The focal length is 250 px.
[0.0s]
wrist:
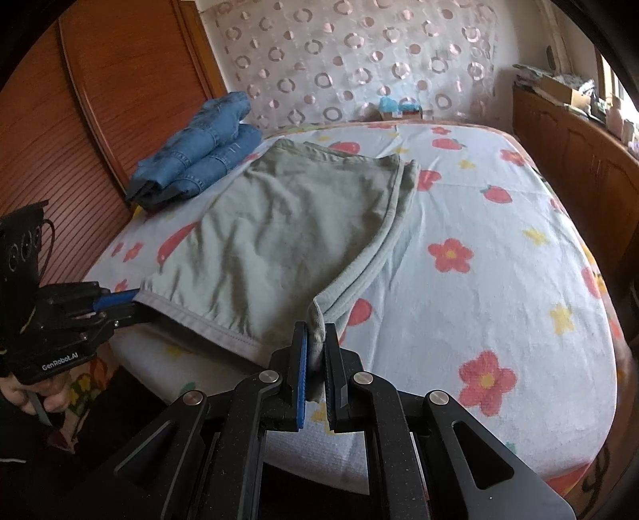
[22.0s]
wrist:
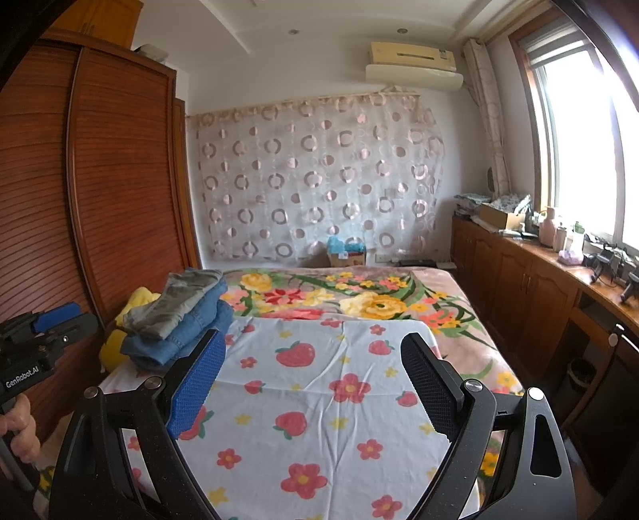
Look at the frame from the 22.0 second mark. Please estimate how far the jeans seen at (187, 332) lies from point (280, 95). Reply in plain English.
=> Estimated: 2.130 m.
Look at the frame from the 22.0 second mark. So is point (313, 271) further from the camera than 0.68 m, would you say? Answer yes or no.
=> yes
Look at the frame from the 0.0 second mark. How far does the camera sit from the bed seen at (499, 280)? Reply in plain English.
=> Looks like 0.131 m.
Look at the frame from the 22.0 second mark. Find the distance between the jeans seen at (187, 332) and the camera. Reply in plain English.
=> Roughly 0.424 m.
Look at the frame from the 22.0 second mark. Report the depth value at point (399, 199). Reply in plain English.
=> 1.978 m or so.
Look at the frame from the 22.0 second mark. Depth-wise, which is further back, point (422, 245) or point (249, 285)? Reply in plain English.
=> Point (422, 245) is deeper.
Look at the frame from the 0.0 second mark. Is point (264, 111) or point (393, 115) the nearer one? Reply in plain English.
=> Point (393, 115) is nearer.
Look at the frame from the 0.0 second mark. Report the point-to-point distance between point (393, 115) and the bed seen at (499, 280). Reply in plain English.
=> Estimated: 1.841 m.
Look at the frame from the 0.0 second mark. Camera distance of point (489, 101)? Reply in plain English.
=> Point (489, 101) sits about 1.215 m away.
